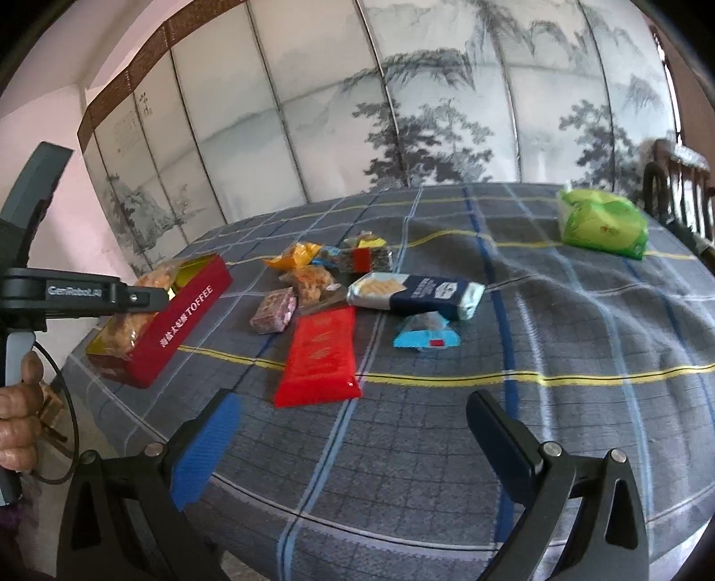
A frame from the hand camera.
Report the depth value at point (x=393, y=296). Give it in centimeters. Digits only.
23.3

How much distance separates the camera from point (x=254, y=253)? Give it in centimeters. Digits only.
49.1

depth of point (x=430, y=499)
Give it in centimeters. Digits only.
11.2

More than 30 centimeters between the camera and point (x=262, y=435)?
Nope.

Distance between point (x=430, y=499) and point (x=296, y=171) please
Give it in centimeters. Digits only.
130.0

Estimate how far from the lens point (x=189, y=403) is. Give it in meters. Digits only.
0.206

